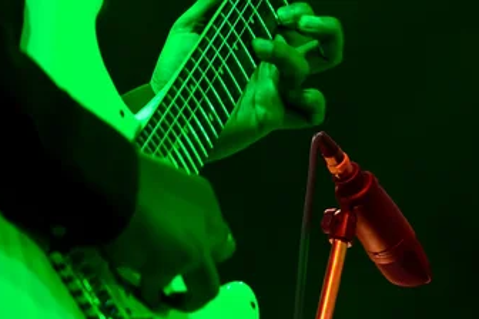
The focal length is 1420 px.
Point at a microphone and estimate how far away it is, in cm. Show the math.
Location: (377, 220)
Endpoints: (320, 133), (419, 285)
Size in pixels = √((419 - 320)² + (285 - 133)²) = 181 px
True size ≈ 14.0 cm
Depth = focal length × true size / size in pixels = 1420 × 14.0 / 181 = 109.8 cm
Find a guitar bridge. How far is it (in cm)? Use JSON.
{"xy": [91, 294], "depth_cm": 108.8}
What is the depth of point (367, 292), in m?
1.640
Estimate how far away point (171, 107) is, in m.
1.346
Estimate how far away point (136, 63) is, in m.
1.554
